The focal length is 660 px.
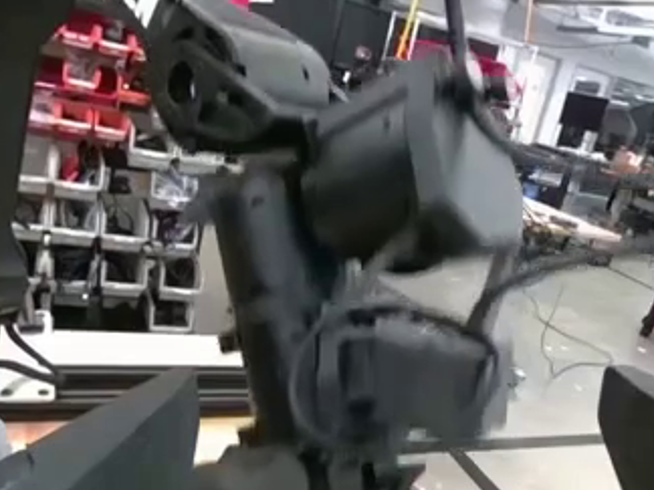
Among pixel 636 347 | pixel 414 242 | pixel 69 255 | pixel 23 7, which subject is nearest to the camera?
pixel 414 242

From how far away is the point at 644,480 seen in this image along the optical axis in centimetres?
8.9

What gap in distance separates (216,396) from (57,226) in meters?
1.583

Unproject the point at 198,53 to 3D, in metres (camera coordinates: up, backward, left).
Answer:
(0.078, -0.270, 0.053)

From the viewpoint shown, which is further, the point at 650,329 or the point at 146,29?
the point at 650,329

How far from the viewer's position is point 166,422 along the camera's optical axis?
0.090m

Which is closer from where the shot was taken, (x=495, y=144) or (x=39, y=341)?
(x=495, y=144)

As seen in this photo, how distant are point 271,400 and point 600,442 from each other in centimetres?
263.8

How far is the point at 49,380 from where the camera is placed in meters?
0.599

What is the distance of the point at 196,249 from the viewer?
2248 mm

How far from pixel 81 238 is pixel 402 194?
201.7 cm

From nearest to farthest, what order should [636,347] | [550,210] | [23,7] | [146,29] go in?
[146,29] → [23,7] → [550,210] → [636,347]

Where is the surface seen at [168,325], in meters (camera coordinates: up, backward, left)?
(-0.297, -2.353, 0.578)

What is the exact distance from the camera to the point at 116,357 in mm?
687

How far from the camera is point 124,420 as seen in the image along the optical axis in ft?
0.269

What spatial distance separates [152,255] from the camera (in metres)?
2.195

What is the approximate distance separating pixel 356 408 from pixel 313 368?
0.022 m

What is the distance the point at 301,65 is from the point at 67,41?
180.0cm

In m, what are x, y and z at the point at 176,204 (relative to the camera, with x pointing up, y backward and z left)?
(0.130, -2.140, 0.493)

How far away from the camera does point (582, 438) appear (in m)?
2.527

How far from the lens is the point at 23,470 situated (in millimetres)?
68

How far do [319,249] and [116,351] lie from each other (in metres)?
0.515

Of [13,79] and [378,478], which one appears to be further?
[13,79]
